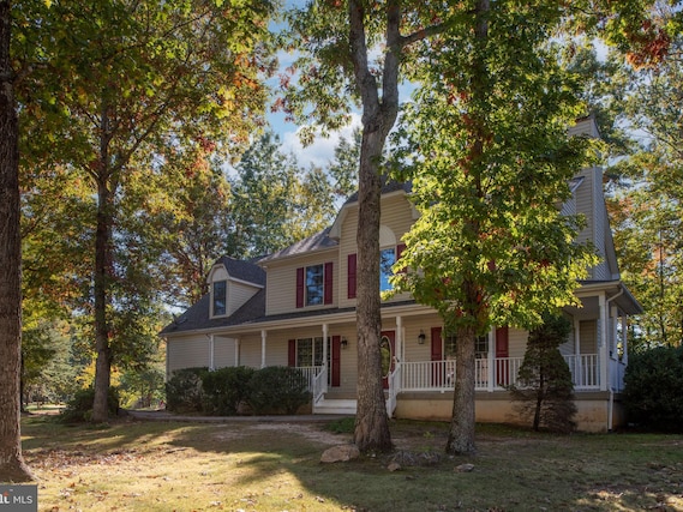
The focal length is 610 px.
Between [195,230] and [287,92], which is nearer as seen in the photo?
[287,92]

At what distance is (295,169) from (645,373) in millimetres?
27799

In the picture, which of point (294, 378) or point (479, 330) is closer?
point (479, 330)

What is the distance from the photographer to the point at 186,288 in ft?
114

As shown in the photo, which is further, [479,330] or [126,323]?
[126,323]

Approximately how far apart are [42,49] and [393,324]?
1270cm

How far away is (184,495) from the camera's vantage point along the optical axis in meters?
6.53

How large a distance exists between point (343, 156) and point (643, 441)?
26165 mm

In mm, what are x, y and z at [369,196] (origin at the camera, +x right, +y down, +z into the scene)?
(446, -970, 9901)

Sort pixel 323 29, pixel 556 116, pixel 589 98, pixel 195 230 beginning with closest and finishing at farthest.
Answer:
pixel 556 116
pixel 323 29
pixel 589 98
pixel 195 230

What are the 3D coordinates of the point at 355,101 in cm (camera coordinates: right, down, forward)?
(31, -334, 1321)

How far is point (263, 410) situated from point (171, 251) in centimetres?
1730

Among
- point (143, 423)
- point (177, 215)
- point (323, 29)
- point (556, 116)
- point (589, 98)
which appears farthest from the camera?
point (589, 98)

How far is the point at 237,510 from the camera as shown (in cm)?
586

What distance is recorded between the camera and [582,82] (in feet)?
31.5

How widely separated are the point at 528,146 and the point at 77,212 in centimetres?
1295

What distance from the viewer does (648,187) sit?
2516cm

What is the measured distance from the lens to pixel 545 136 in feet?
28.3

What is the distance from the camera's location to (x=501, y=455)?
9.40 meters

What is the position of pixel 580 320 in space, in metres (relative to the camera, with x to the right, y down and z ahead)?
(6.38, 1.73, 16.39)

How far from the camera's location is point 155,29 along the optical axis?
14.6m

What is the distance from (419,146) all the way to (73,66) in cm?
504

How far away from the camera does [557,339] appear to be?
1303 cm
